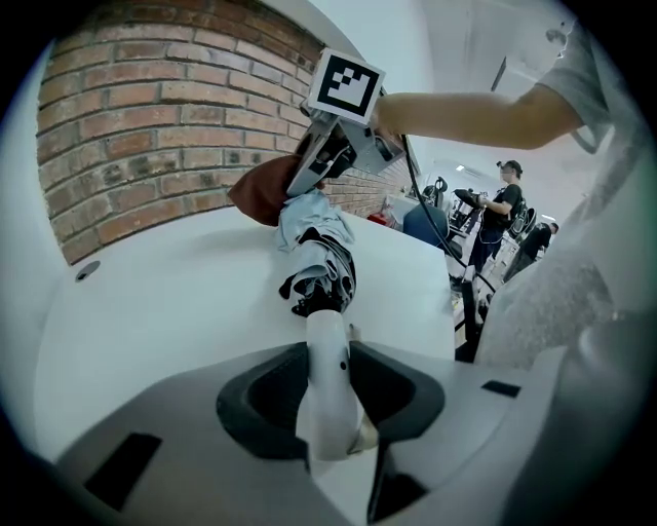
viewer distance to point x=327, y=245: 15.8 centimeters
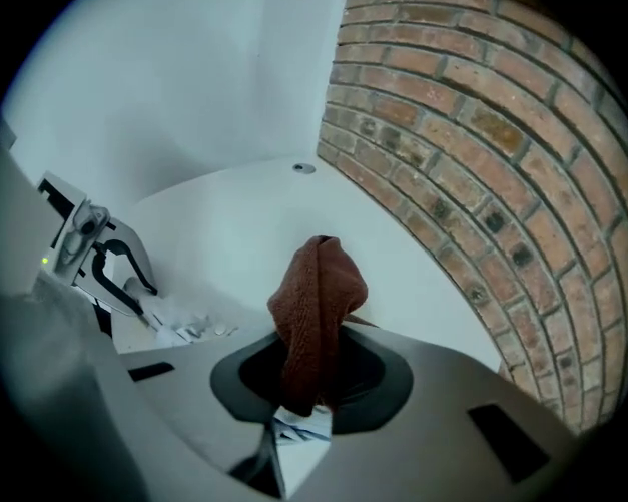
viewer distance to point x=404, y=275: 26.2 centimeters
